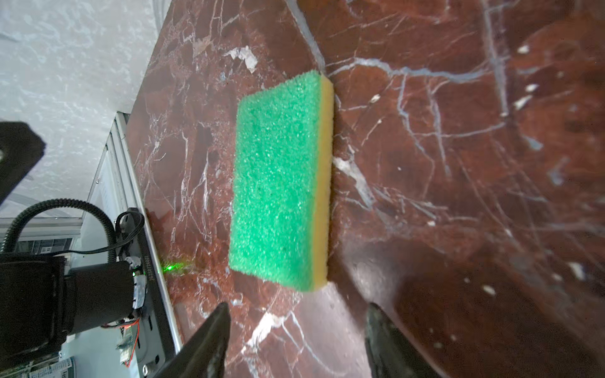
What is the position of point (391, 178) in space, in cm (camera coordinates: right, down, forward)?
(5.1, -0.6, 11.2)

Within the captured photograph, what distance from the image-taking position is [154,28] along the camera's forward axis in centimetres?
36.0

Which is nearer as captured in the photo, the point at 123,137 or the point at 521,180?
the point at 521,180

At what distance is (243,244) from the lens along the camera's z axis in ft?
0.470

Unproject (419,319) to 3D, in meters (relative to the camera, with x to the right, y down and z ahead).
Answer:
(0.058, 0.056, 0.099)

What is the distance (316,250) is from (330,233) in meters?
0.017

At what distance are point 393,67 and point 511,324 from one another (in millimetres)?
119

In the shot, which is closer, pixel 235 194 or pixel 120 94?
pixel 235 194

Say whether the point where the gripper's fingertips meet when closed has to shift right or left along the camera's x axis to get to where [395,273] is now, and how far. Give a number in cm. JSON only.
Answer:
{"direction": "right", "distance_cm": 5.2}

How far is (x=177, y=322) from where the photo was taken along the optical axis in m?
0.223

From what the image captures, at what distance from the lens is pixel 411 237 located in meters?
0.104

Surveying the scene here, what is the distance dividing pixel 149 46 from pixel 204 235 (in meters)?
0.363

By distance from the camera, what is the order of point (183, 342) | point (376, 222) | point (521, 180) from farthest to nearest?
1. point (183, 342)
2. point (376, 222)
3. point (521, 180)

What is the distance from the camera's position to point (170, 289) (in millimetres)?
237

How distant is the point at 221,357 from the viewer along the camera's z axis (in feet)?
0.272

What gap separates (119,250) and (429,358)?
359 millimetres

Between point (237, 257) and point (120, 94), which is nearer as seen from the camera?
point (237, 257)

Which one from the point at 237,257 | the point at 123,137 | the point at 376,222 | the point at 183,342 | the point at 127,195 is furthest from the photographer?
the point at 123,137

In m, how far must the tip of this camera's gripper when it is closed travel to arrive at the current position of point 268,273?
0.036

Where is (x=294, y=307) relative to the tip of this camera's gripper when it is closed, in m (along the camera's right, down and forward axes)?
(0.001, 0.021, 0.046)

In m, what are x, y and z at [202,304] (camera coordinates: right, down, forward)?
(-0.087, 0.100, 0.200)

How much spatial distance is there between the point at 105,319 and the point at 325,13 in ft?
1.101

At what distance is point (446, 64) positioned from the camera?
101mm

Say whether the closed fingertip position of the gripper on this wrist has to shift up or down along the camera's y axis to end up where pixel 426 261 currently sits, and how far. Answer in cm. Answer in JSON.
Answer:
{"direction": "up", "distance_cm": 1.9}

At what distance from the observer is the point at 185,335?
213 millimetres

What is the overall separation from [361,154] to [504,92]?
0.062 metres

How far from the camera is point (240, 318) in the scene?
16.9 cm
